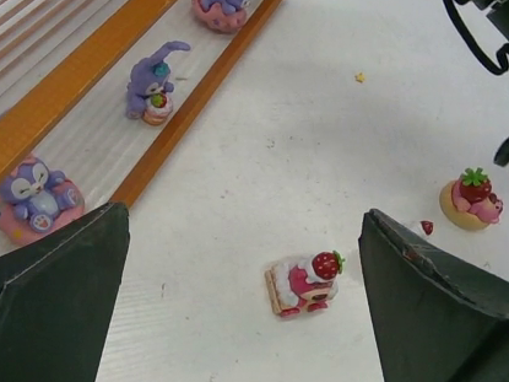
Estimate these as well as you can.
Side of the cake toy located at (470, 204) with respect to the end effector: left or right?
right
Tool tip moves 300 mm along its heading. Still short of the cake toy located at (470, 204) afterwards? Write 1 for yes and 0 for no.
0
